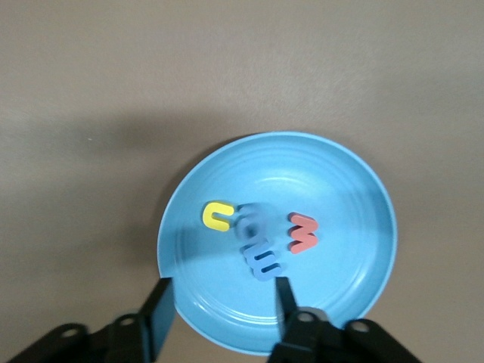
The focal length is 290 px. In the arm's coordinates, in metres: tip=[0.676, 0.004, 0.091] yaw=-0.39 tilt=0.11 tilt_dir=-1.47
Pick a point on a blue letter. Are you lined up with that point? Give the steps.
Blue letter: at (264, 261)
Going straight down, the gripper lands at: (224, 232)
Offset right in the picture: about 0.035 m
Offset up in the picture: about -0.029 m
Picture right, in the arm's axes = (cos(yaw), sin(yaw)) = (cos(-0.39), sin(-0.39)) = (0.925, -0.380)
Picture up, in the arm's axes = (-sin(yaw), cos(yaw)) = (0.380, 0.925)
Move = offset right * picture right + offset up * picture up = 0.035 * (0.925, -0.380) + (-0.029) * (0.380, 0.925) = (0.021, -0.040) m
Goal = tip + move = (0.676, 0.004) + (0.021, -0.040) = (0.697, -0.036) m
Length of the move = sqrt(0.021^2 + (-0.040)^2) = 0.045 m
Lined up (within 0.02 m)? 0.045 >= 0.02, so no
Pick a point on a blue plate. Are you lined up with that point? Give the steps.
Blue plate: at (340, 197)
Going straight down, the gripper lands at: (224, 232)
Offset right in the picture: about 0.100 m
Offset up in the picture: about 0.027 m
Picture right, in the arm's axes = (cos(yaw), sin(yaw)) = (cos(-0.39), sin(-0.39)) = (0.925, -0.380)
Picture up, in the arm's axes = (-sin(yaw), cos(yaw)) = (0.380, 0.925)
Move = offset right * picture right + offset up * picture up = 0.100 * (0.925, -0.380) + 0.027 * (0.380, 0.925) = (0.103, -0.013) m
Goal = tip + move = (0.676, 0.004) + (0.103, -0.013) = (0.779, -0.009) m
Length of the move = sqrt(0.103^2 + (-0.013)^2) = 0.104 m
Lined up (within 0.02 m)? 0.104 >= 0.02, so no
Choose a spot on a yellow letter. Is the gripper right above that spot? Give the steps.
Yellow letter: at (217, 215)
Going straight down, the gripper lands at: (224, 232)
Offset right in the picture: about -0.005 m
Offset up in the picture: about 0.013 m
Picture right, in the arm's axes = (cos(yaw), sin(yaw)) = (cos(-0.39), sin(-0.39)) = (0.925, -0.380)
Picture up, in the arm's axes = (-sin(yaw), cos(yaw)) = (0.380, 0.925)
Move = offset right * picture right + offset up * picture up = -0.005 * (0.925, -0.380) + 0.013 * (0.380, 0.925) = (0.000, 0.014) m
Goal = tip + move = (0.676, 0.004) + (0.000, 0.014) = (0.676, 0.018) m
Length of the move = sqrt(0.000^2 + 0.014^2) = 0.014 m
Lined up (within 0.02 m)? 0.014 < 0.02, so yes
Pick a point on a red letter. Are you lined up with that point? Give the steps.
Red letter: at (304, 233)
Going straight down, the gripper lands at: (224, 232)
Offset right in the picture: about 0.069 m
Offset up in the picture: about -0.004 m
Picture right, in the arm's axes = (cos(yaw), sin(yaw)) = (cos(-0.39), sin(-0.39)) = (0.925, -0.380)
Picture up, in the arm's axes = (-sin(yaw), cos(yaw)) = (0.380, 0.925)
Move = offset right * picture right + offset up * picture up = 0.069 * (0.925, -0.380) + (-0.004) * (0.380, 0.925) = (0.062, -0.030) m
Goal = tip + move = (0.676, 0.004) + (0.062, -0.030) = (0.738, -0.026) m
Length of the move = sqrt(0.062^2 + (-0.030)^2) = 0.069 m
Lined up (within 0.02 m)? 0.069 >= 0.02, so no
